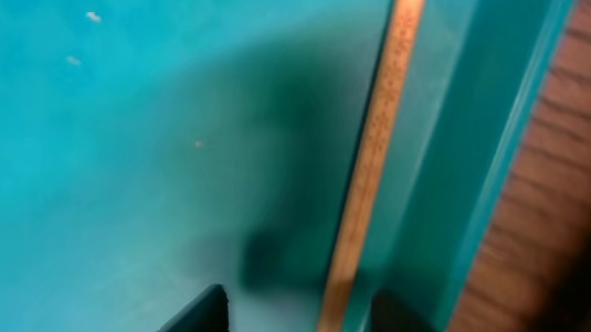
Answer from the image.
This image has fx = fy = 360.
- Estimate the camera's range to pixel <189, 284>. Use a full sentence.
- In this image, the depth of pixel <189, 284> is roughly 11.1 centimeters.
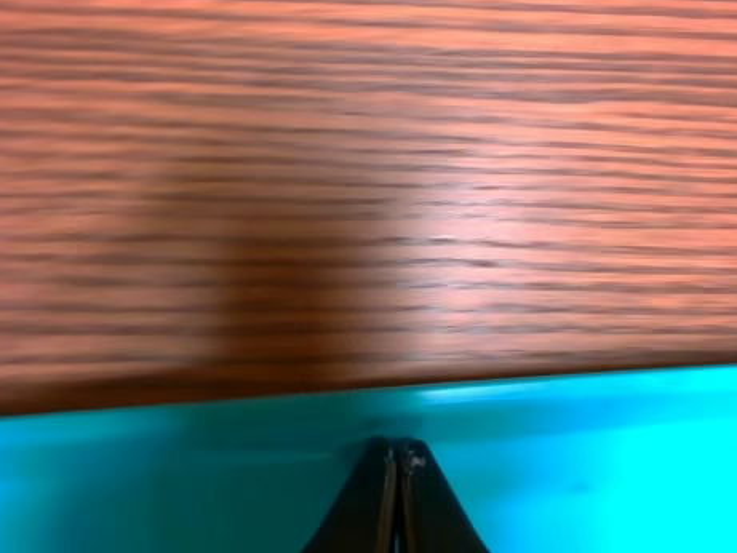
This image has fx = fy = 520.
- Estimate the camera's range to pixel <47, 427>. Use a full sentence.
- In this image, the depth of pixel <47, 427> is roughly 9.8 centimeters.
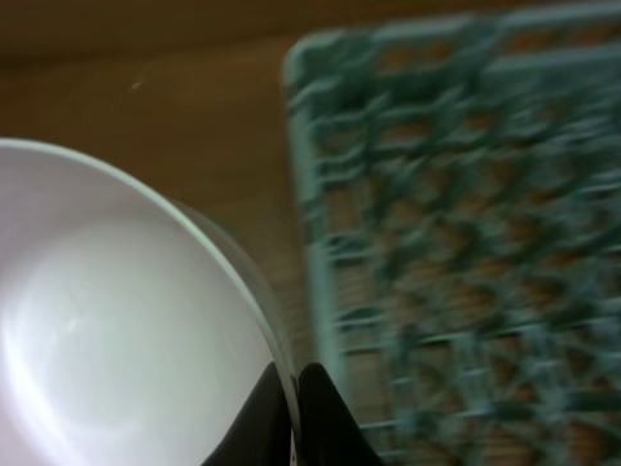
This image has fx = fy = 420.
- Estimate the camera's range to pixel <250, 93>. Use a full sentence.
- In this image, the depth of pixel <250, 93> is roughly 42.0 centimeters.
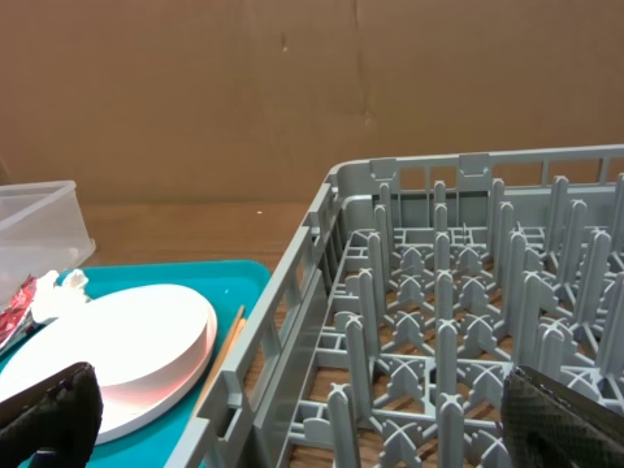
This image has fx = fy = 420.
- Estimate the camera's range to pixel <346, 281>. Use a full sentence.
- In this image, the depth of pixel <346, 281> is roughly 39.9 centimeters.
